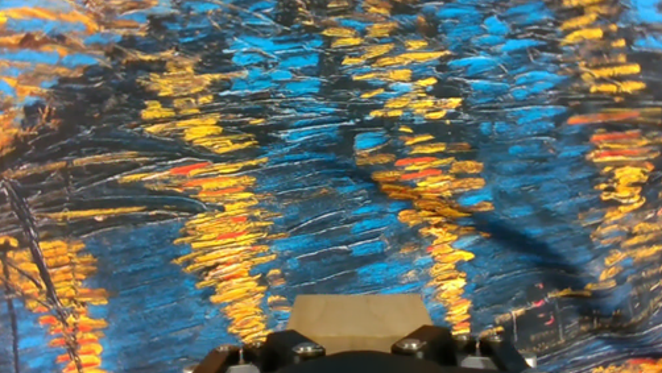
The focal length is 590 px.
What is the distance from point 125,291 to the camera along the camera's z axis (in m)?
0.401

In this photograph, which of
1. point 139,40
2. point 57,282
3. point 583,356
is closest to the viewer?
point 139,40

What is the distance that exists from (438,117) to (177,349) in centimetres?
23.7

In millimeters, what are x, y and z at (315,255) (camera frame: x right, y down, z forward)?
(-10, 47, 407)

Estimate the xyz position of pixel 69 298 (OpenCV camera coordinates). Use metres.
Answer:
(-0.171, 0.073, 0.402)

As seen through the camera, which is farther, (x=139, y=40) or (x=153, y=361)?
(x=153, y=361)

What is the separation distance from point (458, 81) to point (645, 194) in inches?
6.28

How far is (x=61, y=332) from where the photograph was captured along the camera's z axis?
0.406 m

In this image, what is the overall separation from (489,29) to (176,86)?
203mm

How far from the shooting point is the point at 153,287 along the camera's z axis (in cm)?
40.4

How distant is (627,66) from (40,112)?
1.247 feet

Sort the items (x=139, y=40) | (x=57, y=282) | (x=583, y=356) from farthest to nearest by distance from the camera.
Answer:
(x=583, y=356) → (x=57, y=282) → (x=139, y=40)

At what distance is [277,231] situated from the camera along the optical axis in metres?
0.402

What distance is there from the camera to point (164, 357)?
0.413 meters

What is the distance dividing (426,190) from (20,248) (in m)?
0.266

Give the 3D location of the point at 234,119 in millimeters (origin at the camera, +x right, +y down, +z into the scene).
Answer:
(-61, -43, 381)

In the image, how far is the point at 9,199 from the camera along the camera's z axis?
0.388 m

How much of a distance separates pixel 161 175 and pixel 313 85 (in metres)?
0.114

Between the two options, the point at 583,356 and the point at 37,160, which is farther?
the point at 583,356

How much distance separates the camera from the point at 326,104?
38.6 centimetres

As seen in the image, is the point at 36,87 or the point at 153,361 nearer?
the point at 36,87

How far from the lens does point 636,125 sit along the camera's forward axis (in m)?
0.400

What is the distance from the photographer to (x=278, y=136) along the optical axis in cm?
38.4
